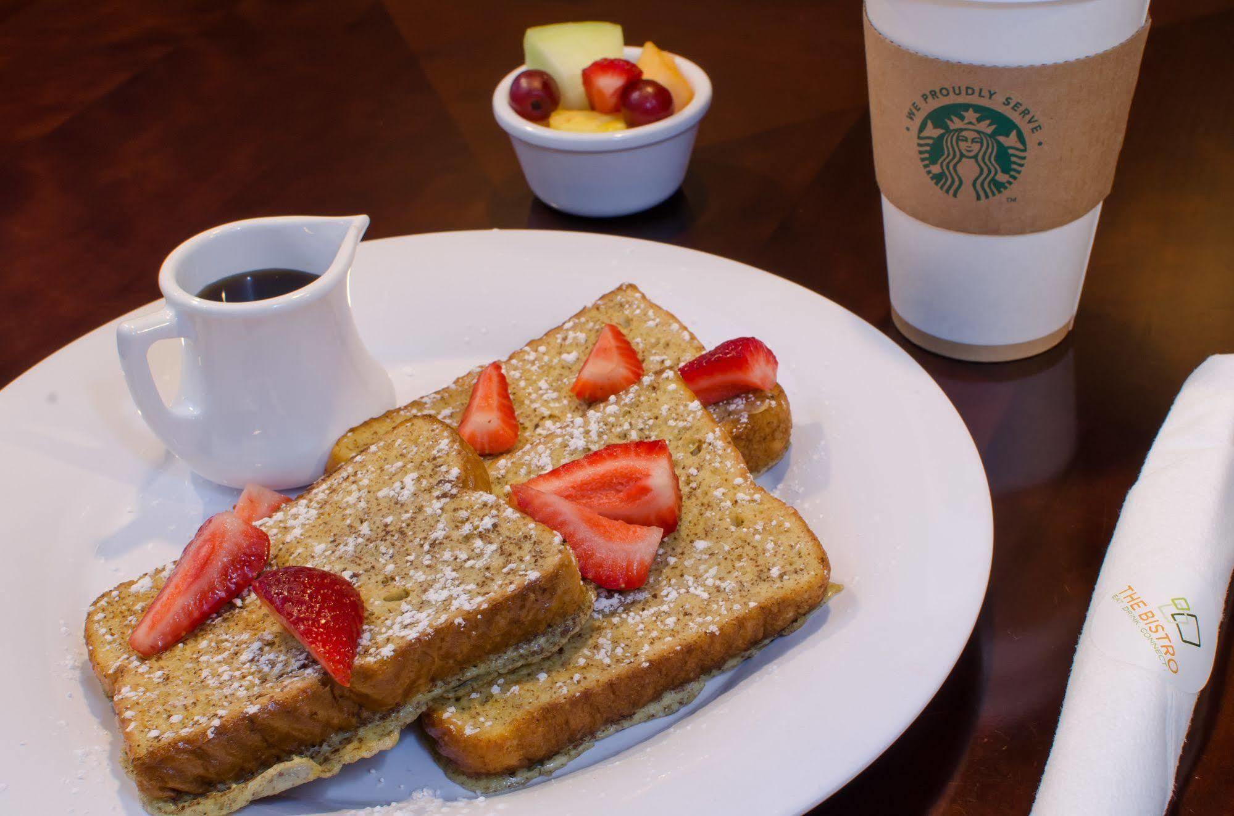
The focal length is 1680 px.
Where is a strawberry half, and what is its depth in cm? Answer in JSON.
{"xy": [621, 483], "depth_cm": 47.1}
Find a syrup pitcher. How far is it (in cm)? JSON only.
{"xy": [259, 349], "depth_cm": 50.1}
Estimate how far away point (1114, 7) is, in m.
0.47
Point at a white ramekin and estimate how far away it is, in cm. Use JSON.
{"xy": [606, 154], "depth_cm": 61.8}
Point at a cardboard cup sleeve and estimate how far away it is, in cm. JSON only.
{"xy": [999, 136], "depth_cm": 50.0}
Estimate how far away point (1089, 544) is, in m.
0.49
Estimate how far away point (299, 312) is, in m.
0.50
